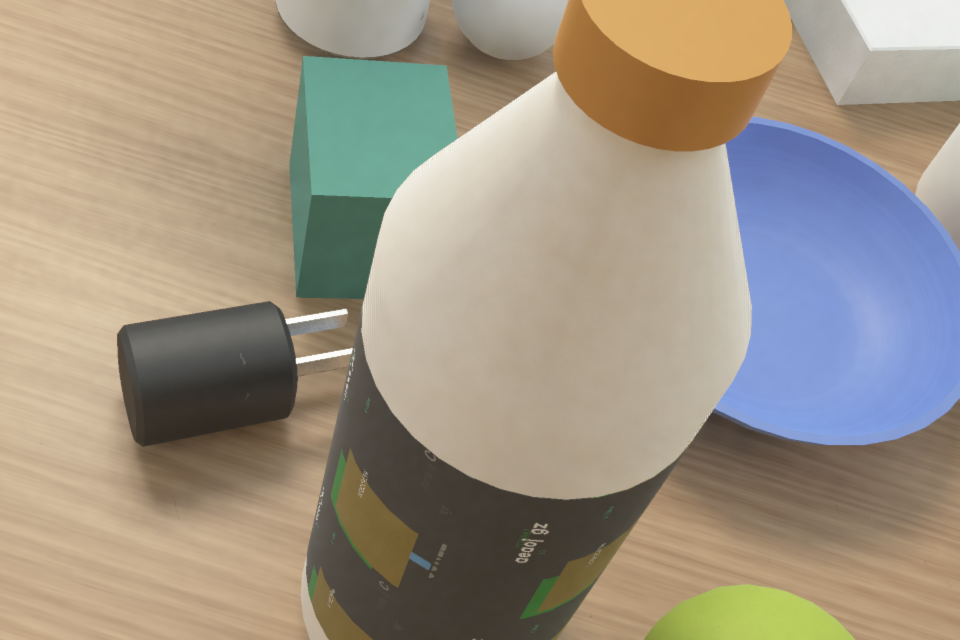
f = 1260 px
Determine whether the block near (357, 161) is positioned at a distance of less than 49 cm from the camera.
Yes.
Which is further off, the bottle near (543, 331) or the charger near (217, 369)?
charger
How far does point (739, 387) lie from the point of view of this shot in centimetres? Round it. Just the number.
38
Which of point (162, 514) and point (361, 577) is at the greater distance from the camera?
point (162, 514)
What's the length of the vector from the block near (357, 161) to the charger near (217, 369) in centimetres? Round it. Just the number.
7
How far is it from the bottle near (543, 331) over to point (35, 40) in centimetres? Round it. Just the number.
28
